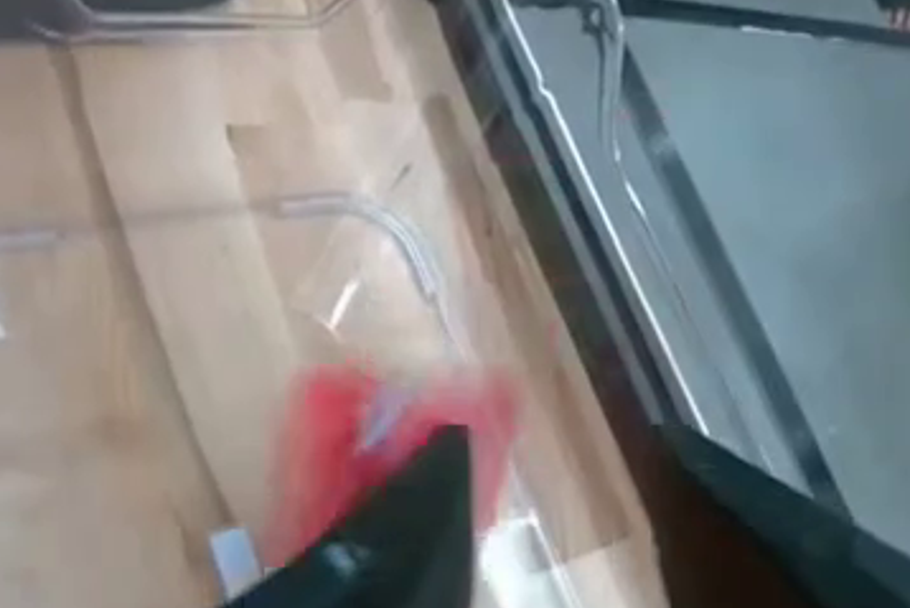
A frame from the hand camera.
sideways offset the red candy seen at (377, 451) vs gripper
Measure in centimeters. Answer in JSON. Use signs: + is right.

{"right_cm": -4.5}

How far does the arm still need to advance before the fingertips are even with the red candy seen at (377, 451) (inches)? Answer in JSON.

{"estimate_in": 4.0}

